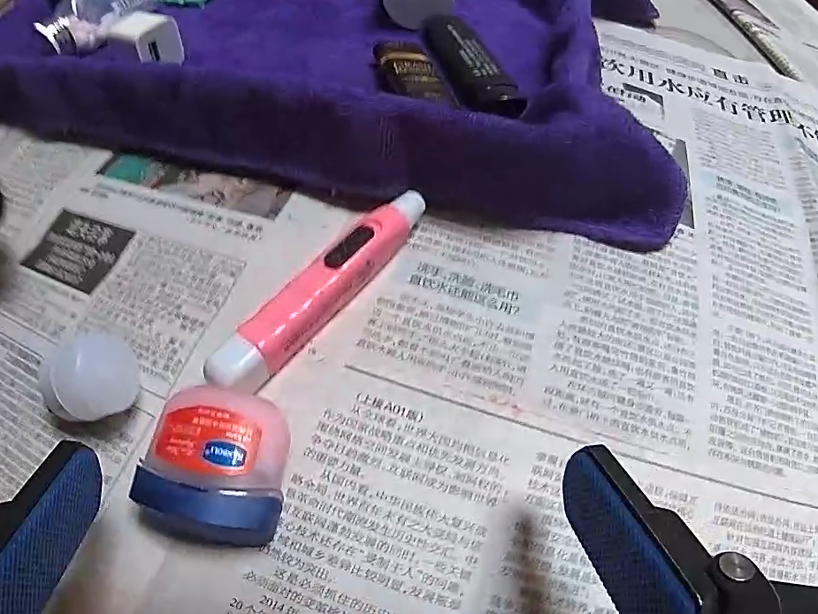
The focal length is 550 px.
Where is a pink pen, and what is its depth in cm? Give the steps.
Position in the image: (270, 340)
Opposite edges: (300, 273), (336, 312)
Size in pixels = sqrt((336 - 300)^2 + (312 - 273)^2) = 53 px
Physical size: about 1.5 cm
Distance = focal length * physical size / size in pixels = 550 * 1.5 / 53 = 15.6 cm
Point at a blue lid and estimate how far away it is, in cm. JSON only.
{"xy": [225, 519], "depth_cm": 11.2}
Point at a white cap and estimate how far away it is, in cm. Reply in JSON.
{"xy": [235, 367], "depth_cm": 13.7}
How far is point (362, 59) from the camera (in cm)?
24.0
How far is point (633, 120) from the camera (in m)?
0.158
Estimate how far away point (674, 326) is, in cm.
15.2
